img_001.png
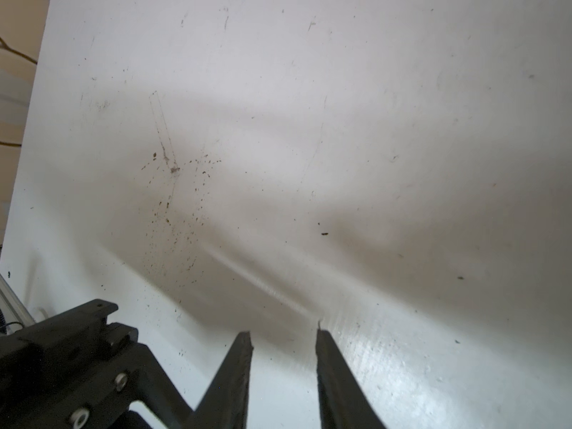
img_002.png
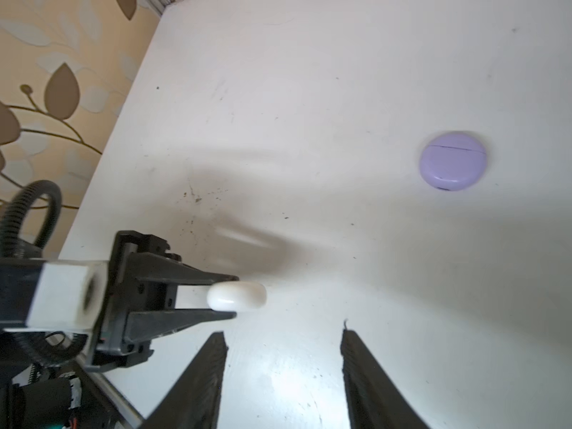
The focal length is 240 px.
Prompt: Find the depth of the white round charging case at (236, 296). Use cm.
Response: 18.8

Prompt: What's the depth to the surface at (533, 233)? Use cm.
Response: 18.8

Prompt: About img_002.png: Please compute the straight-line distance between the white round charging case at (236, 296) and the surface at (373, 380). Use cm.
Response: 13.5

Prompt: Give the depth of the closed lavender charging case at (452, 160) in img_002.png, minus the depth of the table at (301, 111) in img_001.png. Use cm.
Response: 3.6

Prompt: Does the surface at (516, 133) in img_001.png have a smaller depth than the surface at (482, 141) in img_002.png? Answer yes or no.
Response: Yes.

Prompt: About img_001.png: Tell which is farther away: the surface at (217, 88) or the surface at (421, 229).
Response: surface at (217, 88)

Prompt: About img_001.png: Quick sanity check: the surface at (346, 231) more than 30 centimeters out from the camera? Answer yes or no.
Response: No.

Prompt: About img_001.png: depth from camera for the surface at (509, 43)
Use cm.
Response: 12.3

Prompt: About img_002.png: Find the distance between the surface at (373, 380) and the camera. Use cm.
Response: 6.9

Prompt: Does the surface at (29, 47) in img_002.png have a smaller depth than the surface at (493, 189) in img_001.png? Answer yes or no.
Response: No.

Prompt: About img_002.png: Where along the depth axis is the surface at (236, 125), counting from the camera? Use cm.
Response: 36.5

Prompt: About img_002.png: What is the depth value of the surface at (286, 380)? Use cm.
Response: 23.9

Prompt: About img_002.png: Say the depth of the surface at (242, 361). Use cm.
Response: 26.3

